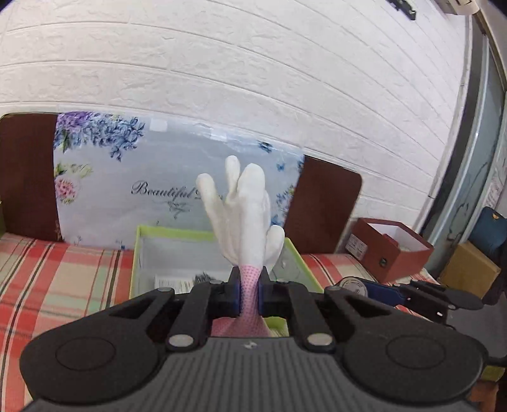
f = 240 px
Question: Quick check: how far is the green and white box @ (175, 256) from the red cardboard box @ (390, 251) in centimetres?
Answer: 50.2 cm

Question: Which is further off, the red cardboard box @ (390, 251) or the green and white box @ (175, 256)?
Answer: The red cardboard box

